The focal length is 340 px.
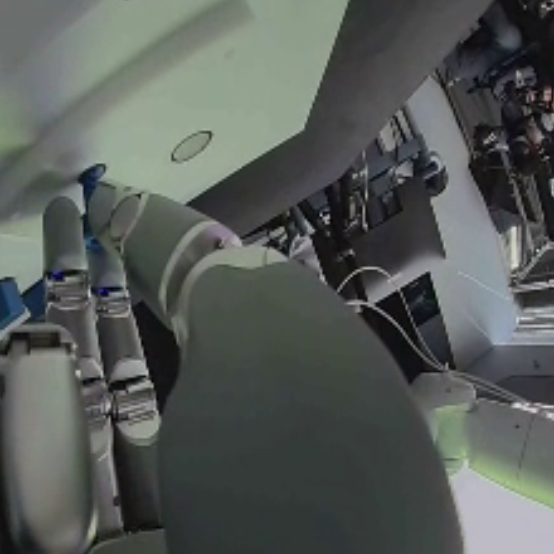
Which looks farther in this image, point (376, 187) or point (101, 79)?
point (376, 187)

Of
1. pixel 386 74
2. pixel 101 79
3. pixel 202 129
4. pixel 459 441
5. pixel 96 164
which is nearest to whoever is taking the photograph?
pixel 101 79

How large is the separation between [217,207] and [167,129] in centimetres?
20.8

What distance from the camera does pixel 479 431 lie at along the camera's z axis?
1.428 ft

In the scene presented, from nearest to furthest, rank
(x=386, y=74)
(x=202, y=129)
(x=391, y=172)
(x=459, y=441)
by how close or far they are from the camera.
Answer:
(x=202, y=129), (x=386, y=74), (x=459, y=441), (x=391, y=172)

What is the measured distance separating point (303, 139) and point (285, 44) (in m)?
0.17

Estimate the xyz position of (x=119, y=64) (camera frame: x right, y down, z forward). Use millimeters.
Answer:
(-43, -52, 86)

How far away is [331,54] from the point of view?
185 millimetres

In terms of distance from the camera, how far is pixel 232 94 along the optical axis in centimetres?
14.6

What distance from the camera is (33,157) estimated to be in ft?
0.29

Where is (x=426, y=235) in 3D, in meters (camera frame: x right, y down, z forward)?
(0.708, -0.164, 1.563)

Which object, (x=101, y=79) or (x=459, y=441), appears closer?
(x=101, y=79)

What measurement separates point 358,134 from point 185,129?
0.33 m

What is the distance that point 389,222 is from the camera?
1562mm

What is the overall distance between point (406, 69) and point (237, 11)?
0.23 meters

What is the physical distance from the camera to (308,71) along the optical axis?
0.17m

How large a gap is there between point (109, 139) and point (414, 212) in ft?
5.34

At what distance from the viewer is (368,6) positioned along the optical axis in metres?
0.15

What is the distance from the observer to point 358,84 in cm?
25.3

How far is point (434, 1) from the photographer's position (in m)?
0.18

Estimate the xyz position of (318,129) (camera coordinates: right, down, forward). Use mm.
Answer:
(41, -106, 305)

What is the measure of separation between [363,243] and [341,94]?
1.35 metres

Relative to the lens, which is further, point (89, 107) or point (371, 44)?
point (371, 44)
